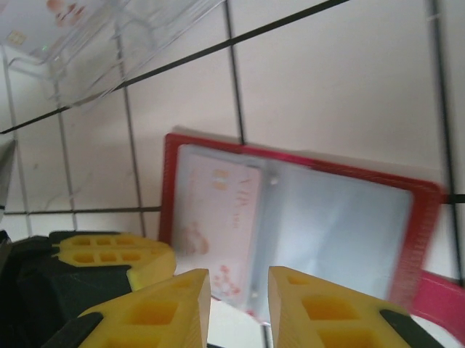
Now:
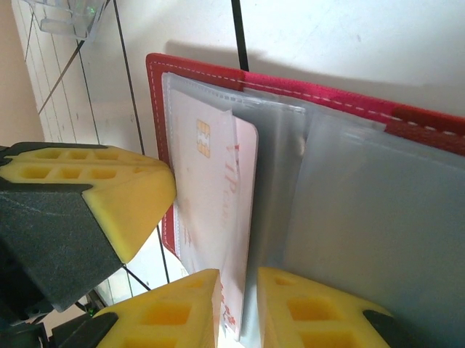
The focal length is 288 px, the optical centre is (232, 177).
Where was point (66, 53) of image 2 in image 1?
[32, 111]
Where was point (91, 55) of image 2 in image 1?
[78, 119]
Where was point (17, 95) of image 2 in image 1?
out of view
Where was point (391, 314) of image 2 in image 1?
on the gripper
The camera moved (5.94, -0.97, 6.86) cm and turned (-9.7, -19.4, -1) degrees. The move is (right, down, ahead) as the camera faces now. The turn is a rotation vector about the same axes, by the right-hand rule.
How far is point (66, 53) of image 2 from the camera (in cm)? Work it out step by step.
Match in image 1: (32, 111)
Lens distortion: small
Corrected for the turn = (32, 111) rotated by (9.7, 19.4, 1) degrees = (148, 69)
Shift in x = 148 - 66 = 82 px
Pixels from centre = 148 - 232 = -84 px
Depth = (focal length * move right - pixels from centre * move ahead) / shift = (288 * 5.94 - (-84) * 6.86) / 82 = (1710.72 - (-576.24)) / 82 = 2286.96 / 82 = 27.9 cm
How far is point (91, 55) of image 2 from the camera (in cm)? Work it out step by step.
Match in image 1: (78, 119)
Lens distortion: small
Corrected for the turn = (78, 119) rotated by (9.7, 19.4, 1) degrees = (185, 73)
Shift in x = 185 - 91 = 94 px
Pixels from centre = 185 - 232 = -47 px
Depth = (focal length * move right - pixels from centre * move ahead) / shift = (288 * 5.94 - (-47) * 6.86) / 94 = (1710.72 - (-322.42)) / 94 = 2033.14 / 94 = 21.6 cm
